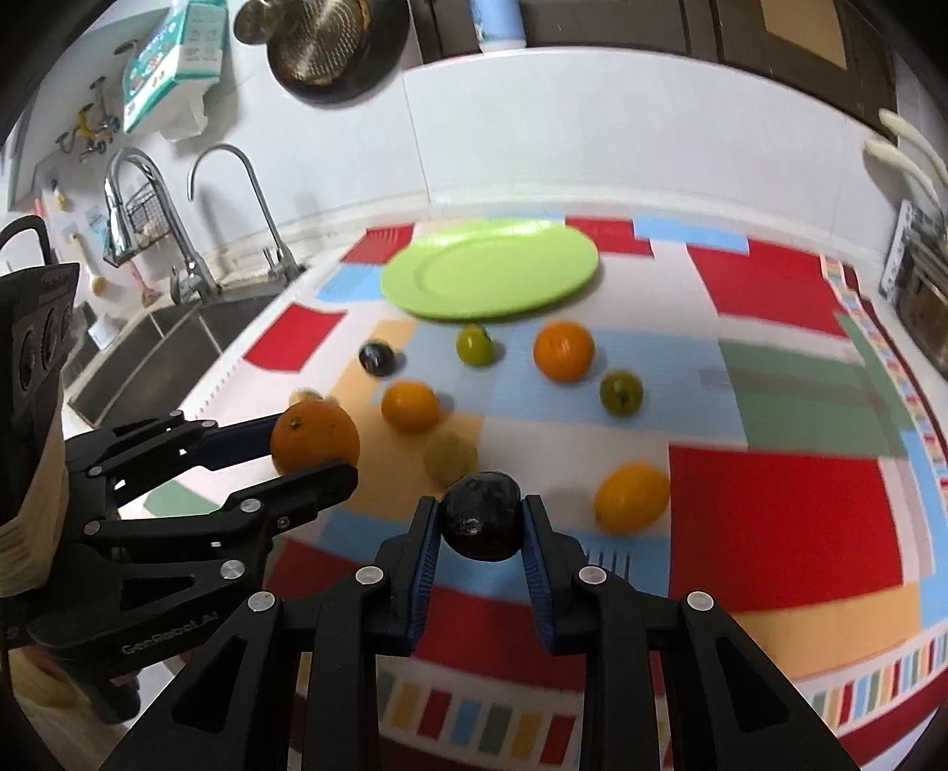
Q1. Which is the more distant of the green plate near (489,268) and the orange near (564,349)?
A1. green plate

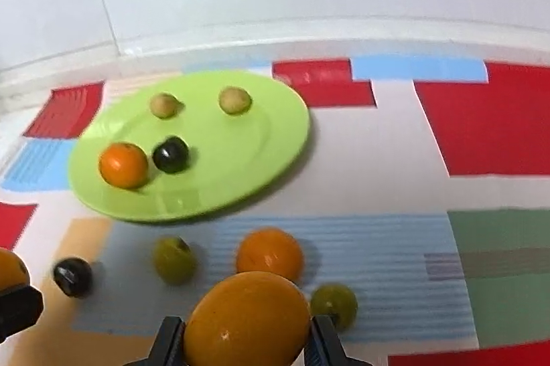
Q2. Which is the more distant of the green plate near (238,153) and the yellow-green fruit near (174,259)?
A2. green plate

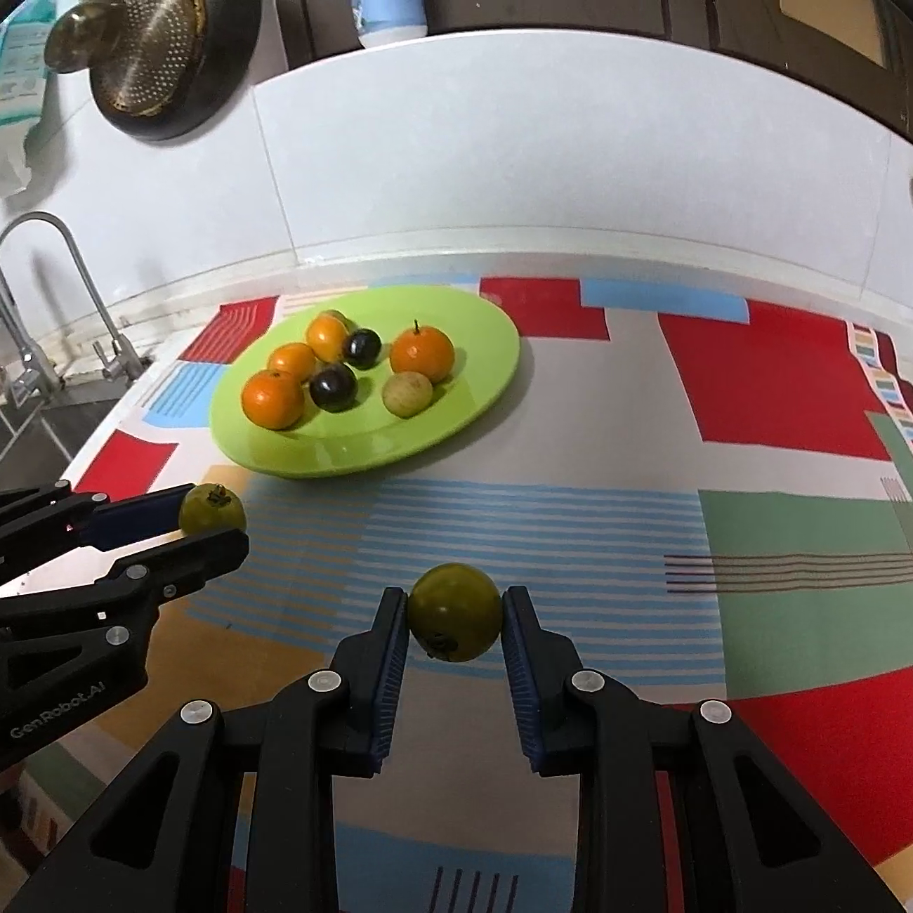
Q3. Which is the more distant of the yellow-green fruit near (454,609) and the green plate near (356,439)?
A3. green plate

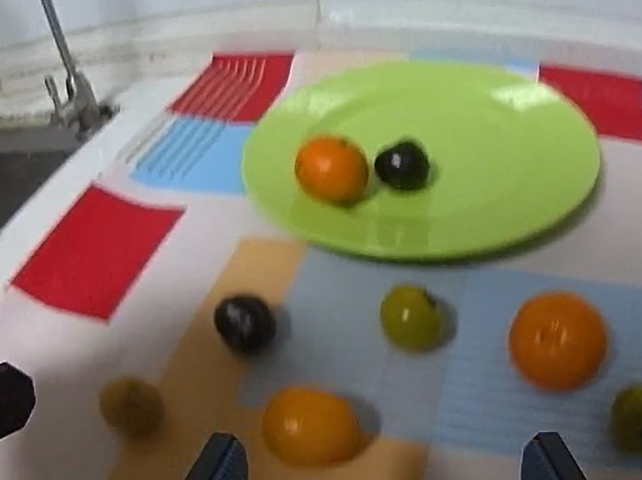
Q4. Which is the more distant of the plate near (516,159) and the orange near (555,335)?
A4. plate

